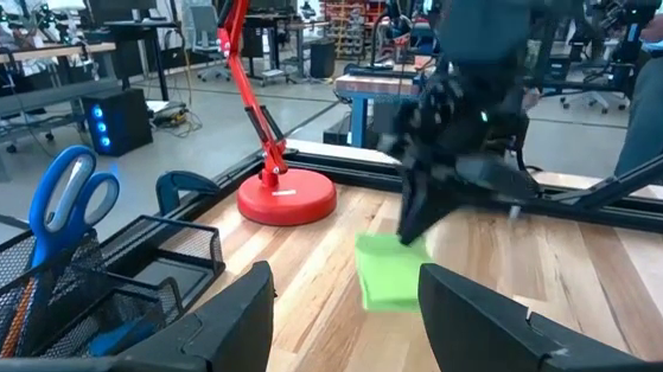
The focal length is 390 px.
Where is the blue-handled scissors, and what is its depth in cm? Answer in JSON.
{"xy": [59, 232], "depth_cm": 29.1}
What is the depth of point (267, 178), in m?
0.565
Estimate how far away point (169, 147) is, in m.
3.427
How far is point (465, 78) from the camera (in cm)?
29.8
